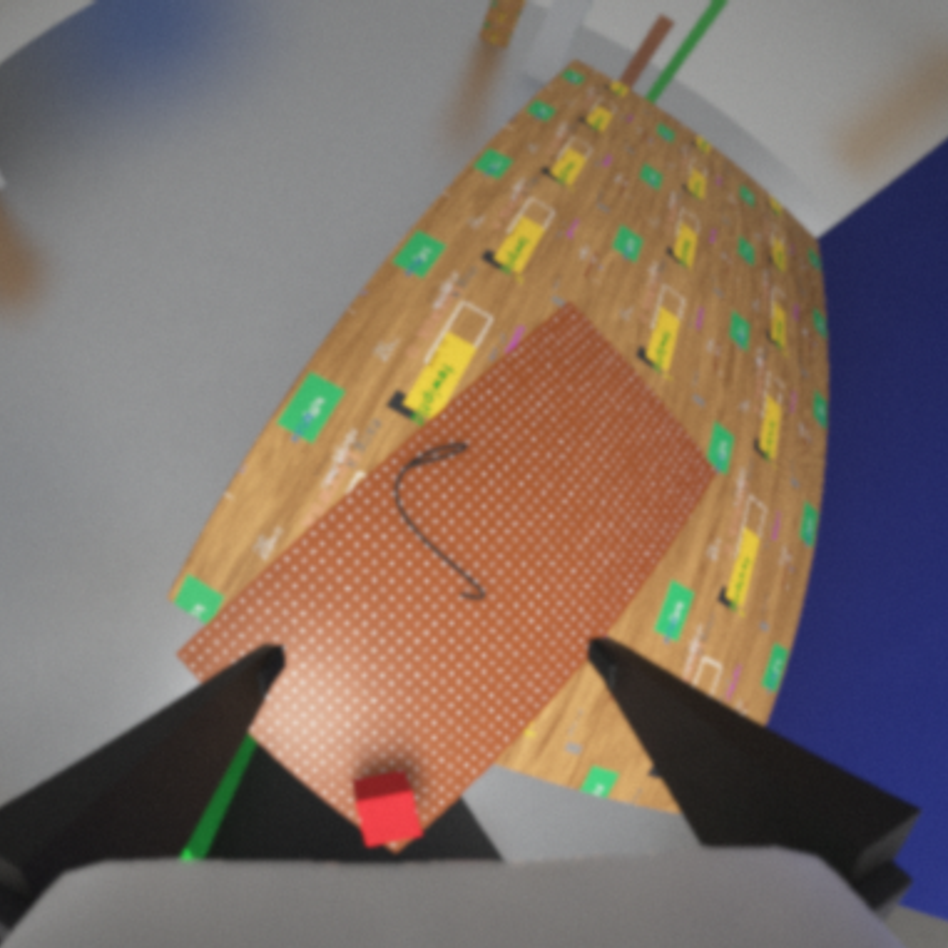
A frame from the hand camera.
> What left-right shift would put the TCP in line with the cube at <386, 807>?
3.9 cm to the left
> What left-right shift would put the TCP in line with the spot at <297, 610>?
11.8 cm to the left
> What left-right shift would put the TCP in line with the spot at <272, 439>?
14.7 cm to the left
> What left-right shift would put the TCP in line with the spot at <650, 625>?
23.1 cm to the right
